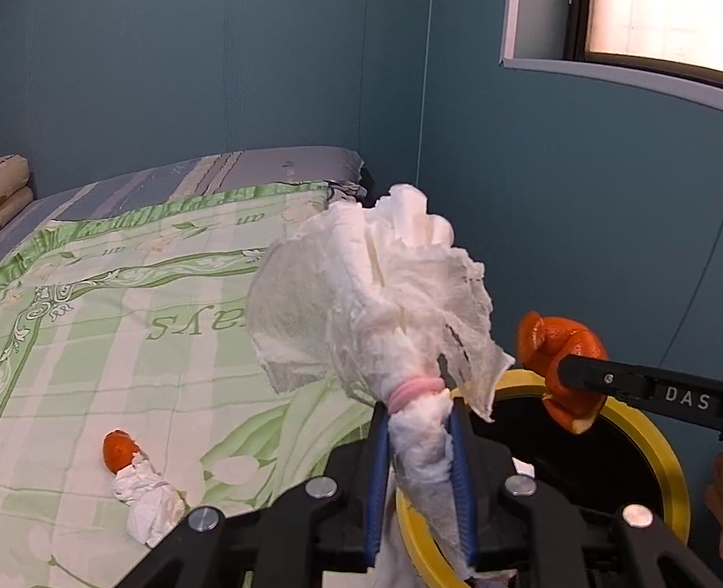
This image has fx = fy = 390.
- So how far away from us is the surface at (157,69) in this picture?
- Estimated at 135.8 centimetres.
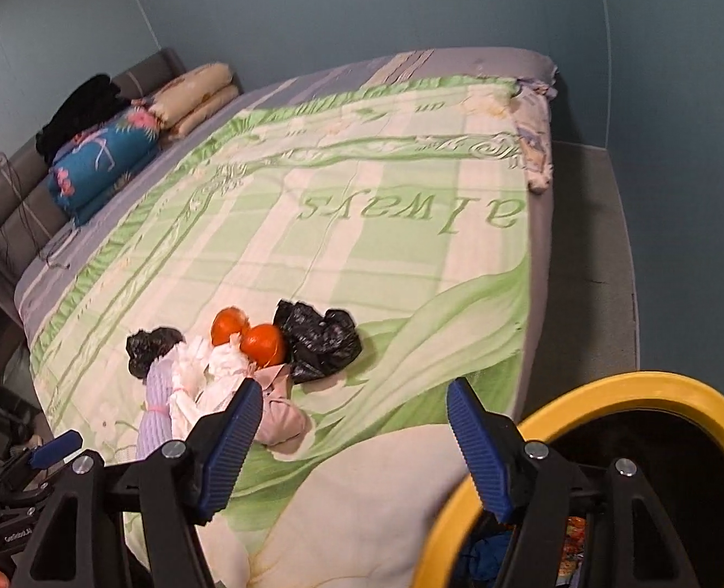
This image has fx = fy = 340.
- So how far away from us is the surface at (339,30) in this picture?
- Estimated at 132.3 centimetres.
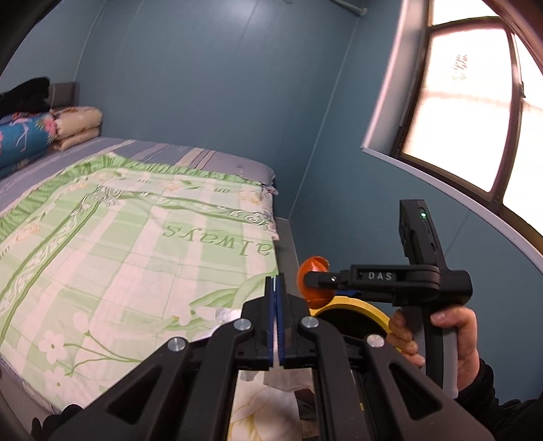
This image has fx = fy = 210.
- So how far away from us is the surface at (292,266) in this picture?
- Estimated at 140.2 centimetres.
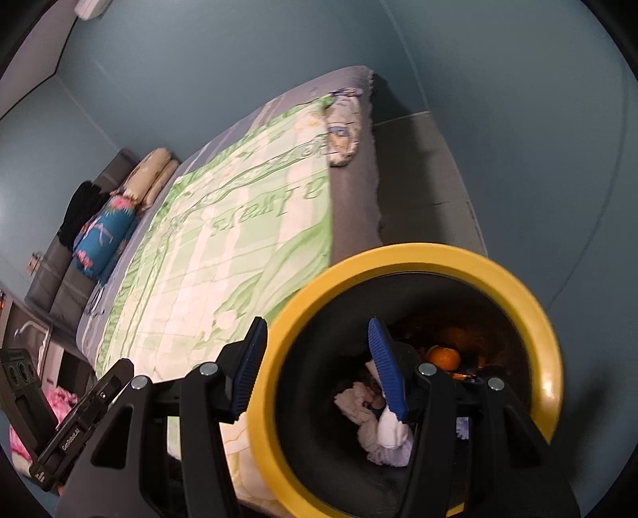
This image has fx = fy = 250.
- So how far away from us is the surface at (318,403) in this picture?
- Estimated at 26.1 centimetres.
